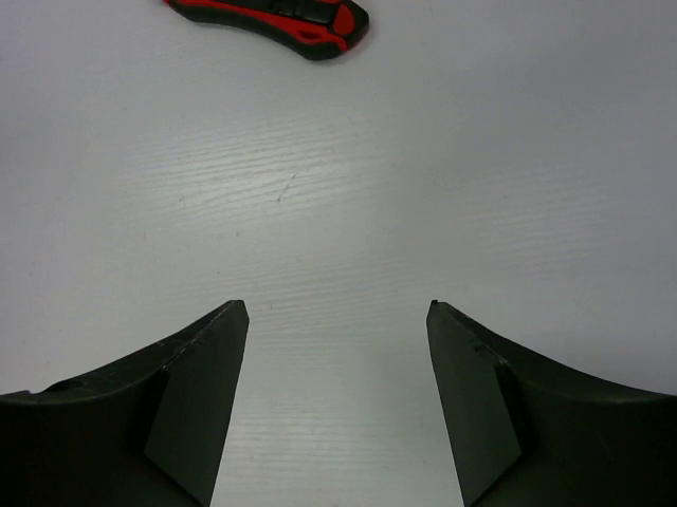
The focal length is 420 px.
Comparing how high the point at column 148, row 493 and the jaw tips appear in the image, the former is lower.
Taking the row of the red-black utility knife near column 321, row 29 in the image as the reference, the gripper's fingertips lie below it.
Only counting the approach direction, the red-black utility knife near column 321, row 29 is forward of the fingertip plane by 17 cm.
